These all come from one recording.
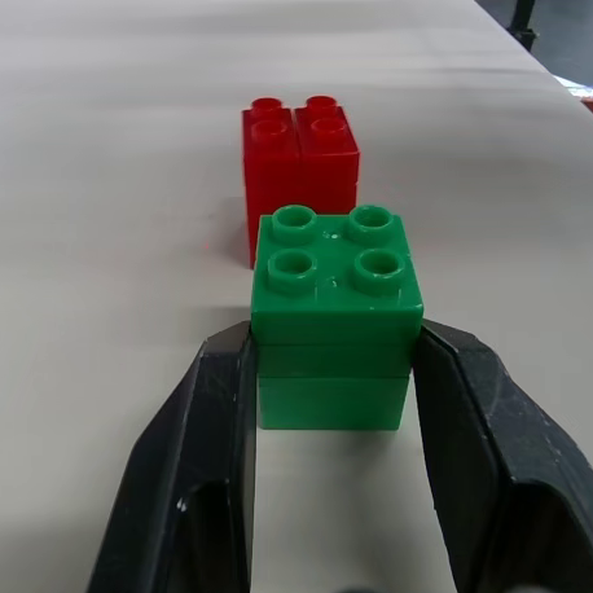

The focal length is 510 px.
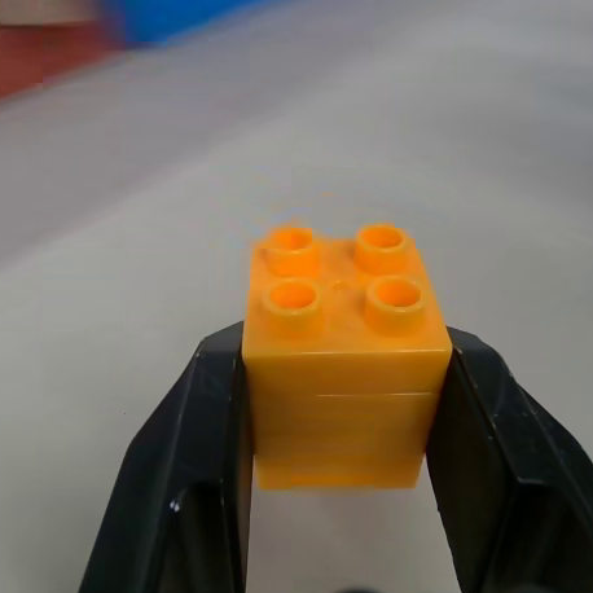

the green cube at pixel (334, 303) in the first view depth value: 9.4 cm
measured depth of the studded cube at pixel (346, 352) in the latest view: 7.5 cm
